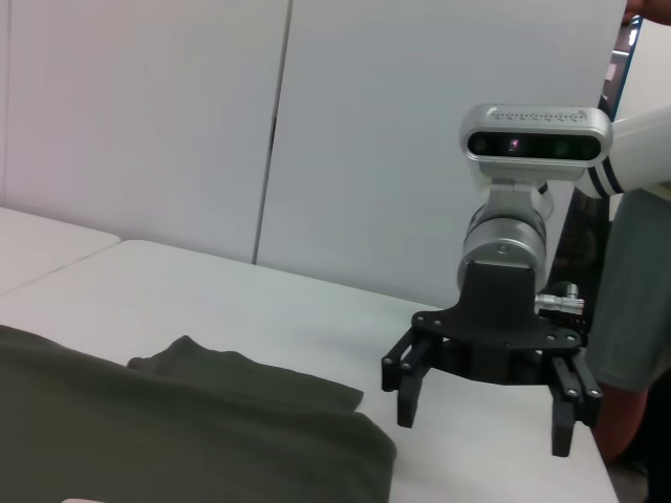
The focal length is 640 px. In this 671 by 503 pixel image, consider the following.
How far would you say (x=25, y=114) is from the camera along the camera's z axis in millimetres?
911

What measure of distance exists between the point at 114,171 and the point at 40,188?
0.400 feet

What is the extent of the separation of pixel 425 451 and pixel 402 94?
0.466 meters

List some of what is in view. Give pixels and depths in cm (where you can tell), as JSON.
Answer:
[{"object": "shirt", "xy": [211, 441], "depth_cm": 47.0}, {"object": "person", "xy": [640, 315]}]

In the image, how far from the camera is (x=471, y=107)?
794mm

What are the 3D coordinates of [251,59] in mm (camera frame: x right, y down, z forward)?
(-100, -256, 833)

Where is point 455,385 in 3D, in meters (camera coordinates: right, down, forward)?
(0.126, 0.128, 0.635)

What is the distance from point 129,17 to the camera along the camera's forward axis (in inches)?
33.44

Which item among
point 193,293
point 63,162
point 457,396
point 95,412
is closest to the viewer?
point 95,412

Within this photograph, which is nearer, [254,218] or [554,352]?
[554,352]

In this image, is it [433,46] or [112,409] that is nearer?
[112,409]

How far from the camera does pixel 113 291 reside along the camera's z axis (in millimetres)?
715

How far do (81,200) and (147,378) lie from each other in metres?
0.483

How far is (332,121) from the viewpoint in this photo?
32.79 inches

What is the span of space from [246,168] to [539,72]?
38.9 centimetres

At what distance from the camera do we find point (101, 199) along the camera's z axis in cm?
92.2

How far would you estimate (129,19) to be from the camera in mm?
850

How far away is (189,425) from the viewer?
1.594ft
